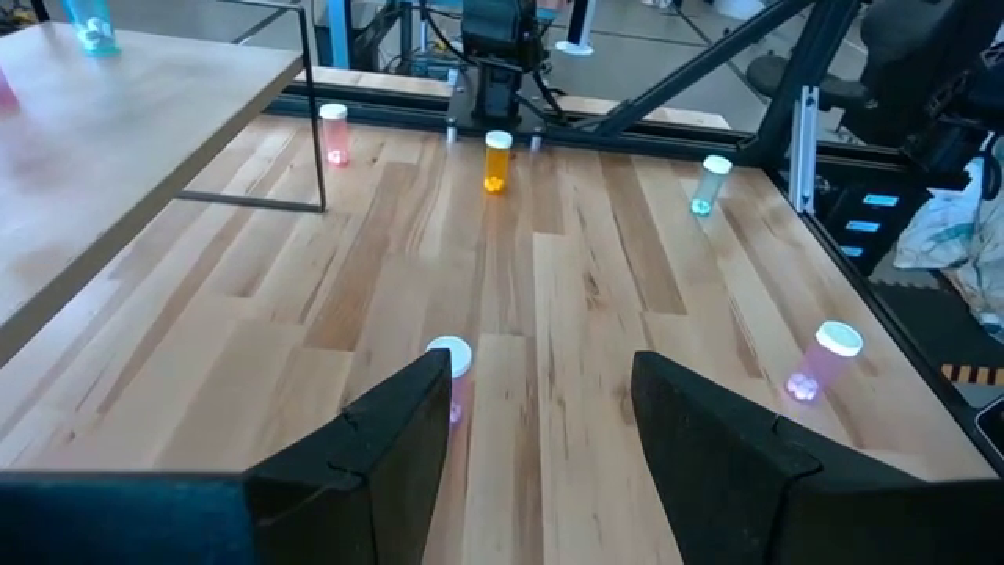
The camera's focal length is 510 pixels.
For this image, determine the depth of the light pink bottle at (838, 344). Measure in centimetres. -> That's 33.8 cm.
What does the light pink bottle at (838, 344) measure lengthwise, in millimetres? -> Best guess, 66 mm.
